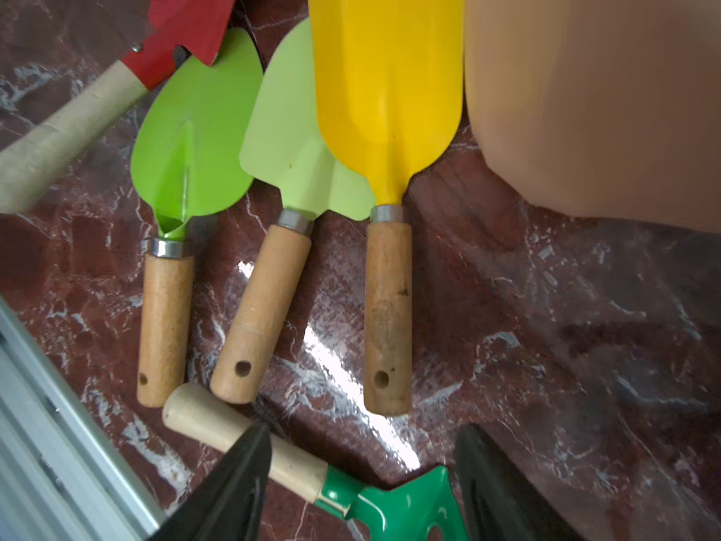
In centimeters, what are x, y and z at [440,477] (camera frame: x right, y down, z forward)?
(4.2, 10.0, 15.8)

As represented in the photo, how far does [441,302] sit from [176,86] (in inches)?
6.98

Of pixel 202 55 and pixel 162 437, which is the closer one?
pixel 202 55

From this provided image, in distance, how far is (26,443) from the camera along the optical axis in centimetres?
20.8

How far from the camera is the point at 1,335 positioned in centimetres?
21.0

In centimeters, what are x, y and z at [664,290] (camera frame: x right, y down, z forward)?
(13.9, 0.9, 13.8)

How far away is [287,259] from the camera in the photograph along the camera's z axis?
14.9 cm

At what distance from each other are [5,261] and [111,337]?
0.096 metres

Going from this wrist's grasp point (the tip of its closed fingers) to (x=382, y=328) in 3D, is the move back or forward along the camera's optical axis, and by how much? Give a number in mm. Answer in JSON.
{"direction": "forward", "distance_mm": 39}

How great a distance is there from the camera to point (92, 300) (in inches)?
7.73

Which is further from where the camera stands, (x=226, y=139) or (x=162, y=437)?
(x=162, y=437)

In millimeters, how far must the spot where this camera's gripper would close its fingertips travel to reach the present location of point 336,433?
83

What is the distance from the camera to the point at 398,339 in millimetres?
134

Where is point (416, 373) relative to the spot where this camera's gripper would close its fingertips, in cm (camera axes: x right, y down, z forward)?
(2.8, 0.1, 6.5)

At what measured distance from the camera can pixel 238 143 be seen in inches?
6.09

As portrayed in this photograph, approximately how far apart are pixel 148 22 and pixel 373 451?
0.878ft

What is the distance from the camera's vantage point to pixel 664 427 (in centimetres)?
14.1

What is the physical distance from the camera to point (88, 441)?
20.1cm

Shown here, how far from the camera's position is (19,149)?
14.3cm

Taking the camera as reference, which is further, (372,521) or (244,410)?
(244,410)

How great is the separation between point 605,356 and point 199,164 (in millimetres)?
216

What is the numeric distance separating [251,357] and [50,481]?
19.3 centimetres

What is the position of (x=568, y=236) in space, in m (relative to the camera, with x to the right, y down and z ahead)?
(0.099, -0.015, 0.144)

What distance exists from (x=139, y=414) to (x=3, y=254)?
0.466 feet

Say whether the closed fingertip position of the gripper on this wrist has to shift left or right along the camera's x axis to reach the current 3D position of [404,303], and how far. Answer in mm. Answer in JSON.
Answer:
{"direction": "right", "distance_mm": 19}
